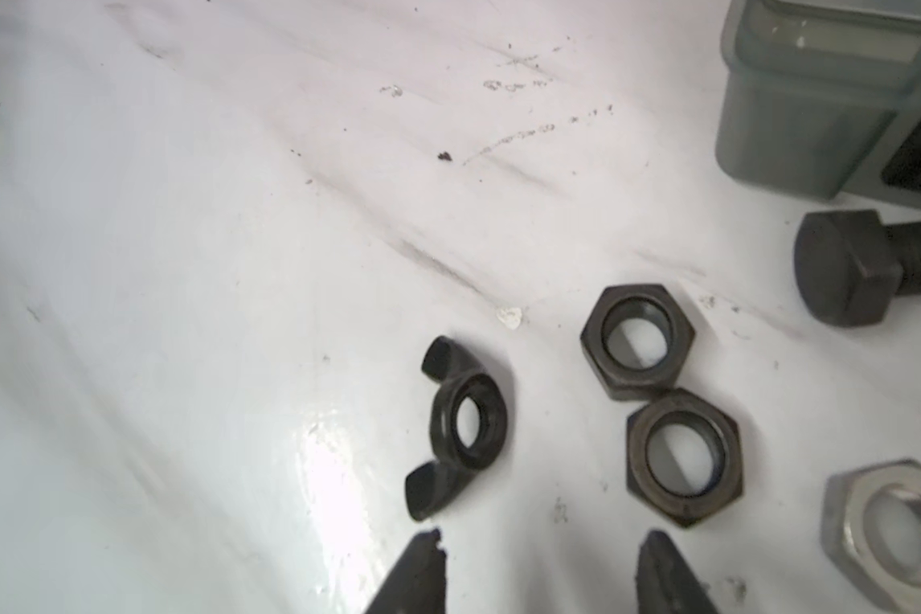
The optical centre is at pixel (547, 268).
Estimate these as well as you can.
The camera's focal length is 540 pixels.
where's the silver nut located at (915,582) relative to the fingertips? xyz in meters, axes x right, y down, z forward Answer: (0.071, 0.006, 0.004)
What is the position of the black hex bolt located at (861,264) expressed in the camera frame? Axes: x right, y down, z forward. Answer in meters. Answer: (0.068, 0.002, 0.111)
